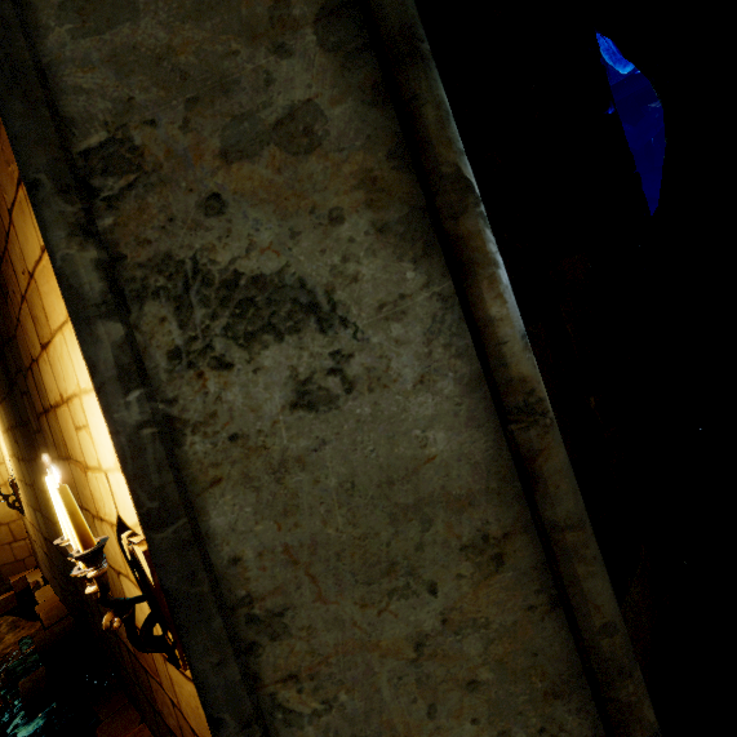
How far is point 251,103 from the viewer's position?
0.76 metres

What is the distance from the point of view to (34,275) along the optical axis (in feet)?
6.90

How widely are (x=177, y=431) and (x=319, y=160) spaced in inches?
22.9

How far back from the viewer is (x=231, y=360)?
79cm

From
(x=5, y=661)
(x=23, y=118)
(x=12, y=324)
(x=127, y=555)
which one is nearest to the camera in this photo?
(x=23, y=118)

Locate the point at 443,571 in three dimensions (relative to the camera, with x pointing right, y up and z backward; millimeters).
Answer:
(143, -384, -804)

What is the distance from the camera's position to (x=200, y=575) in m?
0.78

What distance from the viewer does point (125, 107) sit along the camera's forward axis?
0.76 meters

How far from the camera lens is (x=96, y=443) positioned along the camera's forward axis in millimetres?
2028

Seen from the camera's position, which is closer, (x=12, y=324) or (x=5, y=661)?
(x=12, y=324)

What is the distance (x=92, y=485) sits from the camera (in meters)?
2.34

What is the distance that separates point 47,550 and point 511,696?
637 centimetres

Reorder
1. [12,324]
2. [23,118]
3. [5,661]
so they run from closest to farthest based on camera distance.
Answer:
[23,118], [12,324], [5,661]

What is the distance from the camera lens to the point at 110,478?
199 centimetres

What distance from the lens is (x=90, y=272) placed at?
748 millimetres

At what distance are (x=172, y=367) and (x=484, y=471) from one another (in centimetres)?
63

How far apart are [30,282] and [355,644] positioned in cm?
247

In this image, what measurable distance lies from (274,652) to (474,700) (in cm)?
39

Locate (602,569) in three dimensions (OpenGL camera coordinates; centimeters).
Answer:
(43, -37, -78)

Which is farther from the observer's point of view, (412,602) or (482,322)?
(412,602)

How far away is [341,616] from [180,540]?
334 mm

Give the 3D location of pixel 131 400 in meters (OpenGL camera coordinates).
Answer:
(-0.43, -0.06, -0.76)
